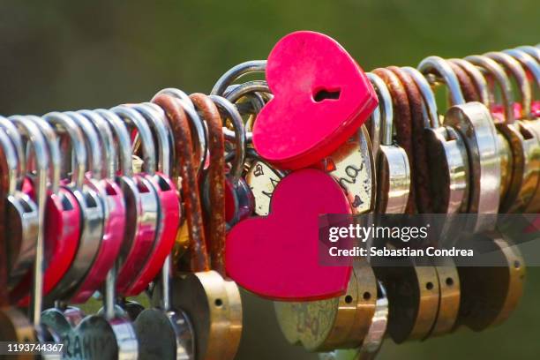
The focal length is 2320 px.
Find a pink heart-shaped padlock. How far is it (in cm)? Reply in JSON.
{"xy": [310, 100], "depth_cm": 80.3}
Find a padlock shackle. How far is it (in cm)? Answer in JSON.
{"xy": [40, 202], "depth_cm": 75.4}
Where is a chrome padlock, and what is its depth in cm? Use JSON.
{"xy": [389, 158], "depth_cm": 83.3}
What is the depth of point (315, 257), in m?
0.816
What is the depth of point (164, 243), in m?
0.788
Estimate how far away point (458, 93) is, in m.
0.873
